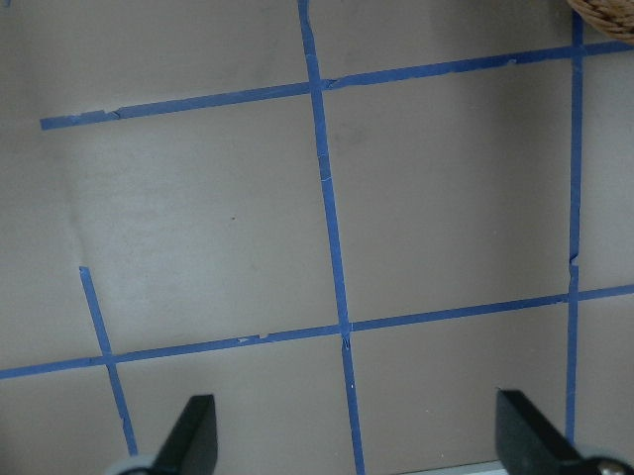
Seen from the gripper's frame, the fingertips reach the basket @ <610, 17> by moving 20.1 centimeters to the right, 19.9 centimeters up and 19.9 centimeters forward.
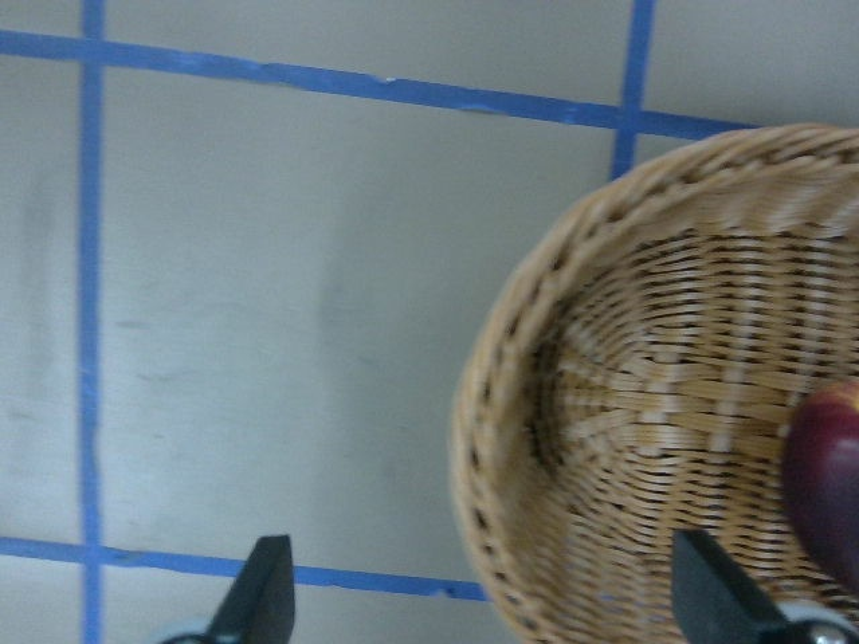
Seen from the gripper's frame, the fingertips reach the basket @ <651, 348> by moving 8.9 centimeters to the right, 3.1 centimeters up and 13.3 centimeters forward.
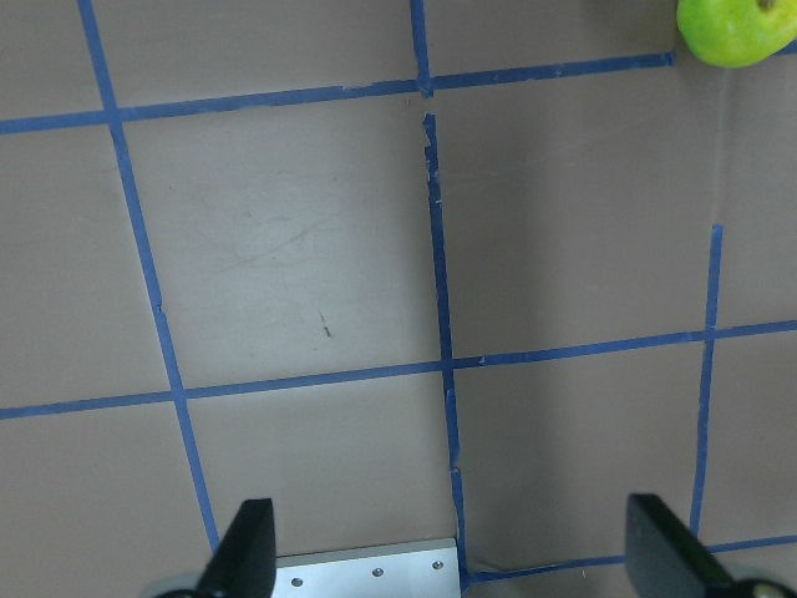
Seen from the gripper's frame, the fingertips reach the green apple @ <731, 34> by moving 20.7 centimeters to the right, 21.0 centimeters up and 25.3 centimeters forward.
